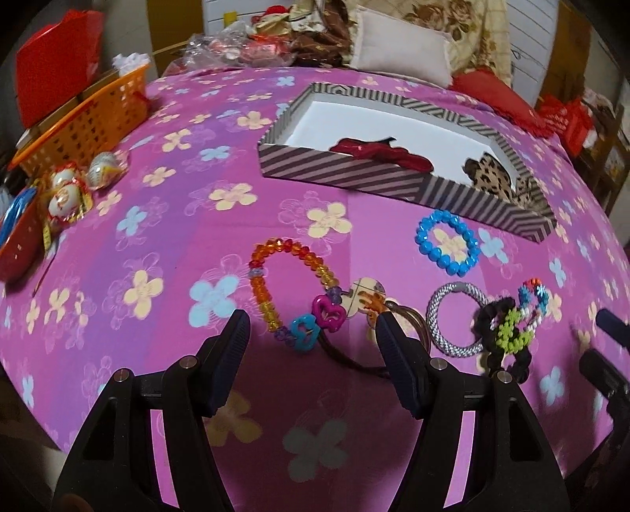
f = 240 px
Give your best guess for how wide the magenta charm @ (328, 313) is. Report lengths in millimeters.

~23mm

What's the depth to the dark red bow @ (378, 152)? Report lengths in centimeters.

~17.1cm

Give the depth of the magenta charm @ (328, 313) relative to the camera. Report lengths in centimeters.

~14.1cm

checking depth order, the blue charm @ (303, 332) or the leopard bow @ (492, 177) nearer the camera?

The blue charm

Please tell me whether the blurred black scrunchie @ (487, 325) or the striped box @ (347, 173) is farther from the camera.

The striped box

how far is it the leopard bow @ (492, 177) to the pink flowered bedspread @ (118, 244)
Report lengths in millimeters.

~366mm

